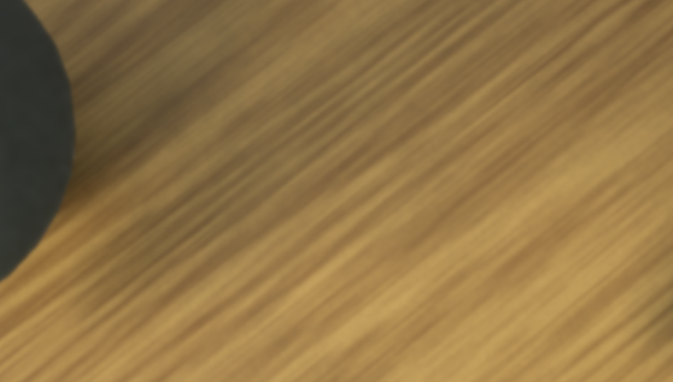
What is the depth value of the spot at pixel (467,170)? 13.5 cm
What is the depth value of the spot at pixel (451,194)? 13.4 cm
What is the depth value of the spot at pixel (213,310)? 13.2 cm
What is the depth value of the spot at pixel (282,53)? 13.9 cm
What is the depth value of the spot at pixel (455,306)? 13.1 cm
What is the depth value of the spot at pixel (575,265)? 13.2 cm
